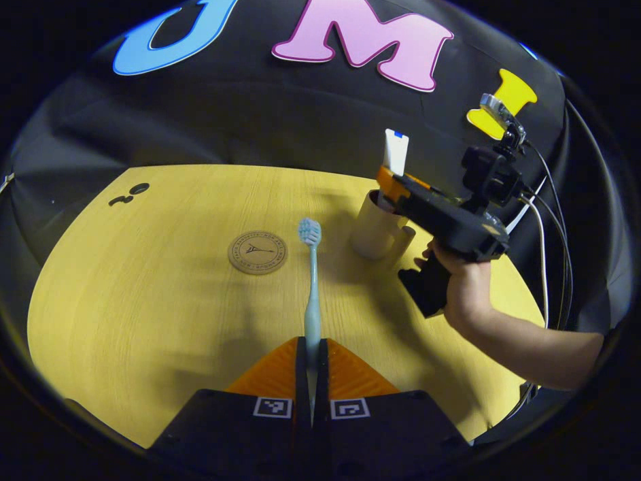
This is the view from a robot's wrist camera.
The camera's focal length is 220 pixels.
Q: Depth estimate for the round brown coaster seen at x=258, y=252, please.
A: approximately 30.8 centimeters
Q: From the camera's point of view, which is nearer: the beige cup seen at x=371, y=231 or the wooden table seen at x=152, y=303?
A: the wooden table
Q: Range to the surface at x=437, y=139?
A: approximately 46.7 centimeters
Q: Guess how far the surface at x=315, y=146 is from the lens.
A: approximately 48.8 centimeters
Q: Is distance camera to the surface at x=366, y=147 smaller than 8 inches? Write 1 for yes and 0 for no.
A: 0
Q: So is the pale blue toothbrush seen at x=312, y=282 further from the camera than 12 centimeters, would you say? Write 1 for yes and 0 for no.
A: 1
